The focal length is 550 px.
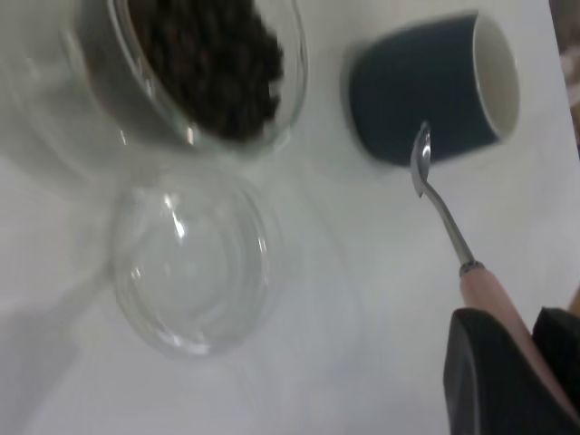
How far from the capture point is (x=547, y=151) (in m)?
0.71

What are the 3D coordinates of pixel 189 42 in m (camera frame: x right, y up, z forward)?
(-0.035, 0.061, 0.186)

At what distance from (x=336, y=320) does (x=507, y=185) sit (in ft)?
1.09

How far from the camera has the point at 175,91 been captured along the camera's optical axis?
0.17m

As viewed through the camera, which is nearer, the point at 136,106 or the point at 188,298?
the point at 136,106

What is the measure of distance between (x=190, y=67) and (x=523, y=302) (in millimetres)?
522

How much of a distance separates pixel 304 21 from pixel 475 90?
4.51 inches

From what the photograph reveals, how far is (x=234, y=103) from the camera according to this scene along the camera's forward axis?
0.653ft

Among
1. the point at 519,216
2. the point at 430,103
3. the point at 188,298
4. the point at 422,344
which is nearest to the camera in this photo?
the point at 188,298

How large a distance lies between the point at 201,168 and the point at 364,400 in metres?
0.19

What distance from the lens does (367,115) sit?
0.37m

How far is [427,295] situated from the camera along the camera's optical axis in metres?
0.45

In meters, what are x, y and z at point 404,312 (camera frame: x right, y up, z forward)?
(0.081, -0.066, 0.416)

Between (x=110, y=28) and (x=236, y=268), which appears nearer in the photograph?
(x=110, y=28)

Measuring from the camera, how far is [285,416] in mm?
311

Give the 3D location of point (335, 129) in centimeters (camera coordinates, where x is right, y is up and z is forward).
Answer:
(2.6, 6.3, 36.9)

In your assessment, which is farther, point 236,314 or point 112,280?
point 236,314

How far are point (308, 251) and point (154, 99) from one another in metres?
0.19

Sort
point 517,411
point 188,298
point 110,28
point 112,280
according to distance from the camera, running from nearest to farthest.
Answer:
point 517,411 → point 110,28 → point 112,280 → point 188,298

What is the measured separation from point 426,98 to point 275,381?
0.19 m

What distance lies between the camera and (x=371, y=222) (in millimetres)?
392

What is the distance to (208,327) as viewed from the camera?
10.77 inches

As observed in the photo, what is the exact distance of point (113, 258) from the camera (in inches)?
9.38
